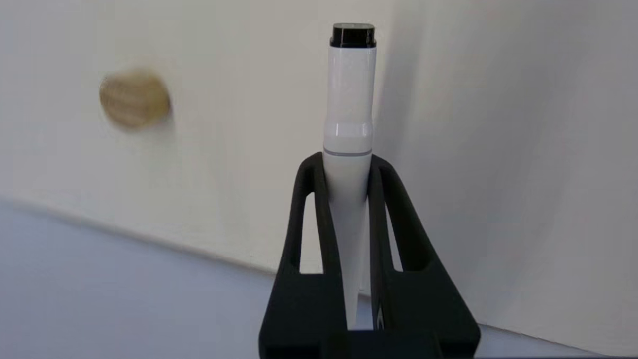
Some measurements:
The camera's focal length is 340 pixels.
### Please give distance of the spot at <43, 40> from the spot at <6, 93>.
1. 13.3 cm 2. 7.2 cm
2.

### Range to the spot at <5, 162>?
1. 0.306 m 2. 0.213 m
1.

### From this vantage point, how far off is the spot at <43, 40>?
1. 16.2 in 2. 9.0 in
2.

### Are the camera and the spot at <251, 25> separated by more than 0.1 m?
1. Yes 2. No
1.

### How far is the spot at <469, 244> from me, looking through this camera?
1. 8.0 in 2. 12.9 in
1.

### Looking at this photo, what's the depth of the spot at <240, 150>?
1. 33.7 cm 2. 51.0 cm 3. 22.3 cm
3.

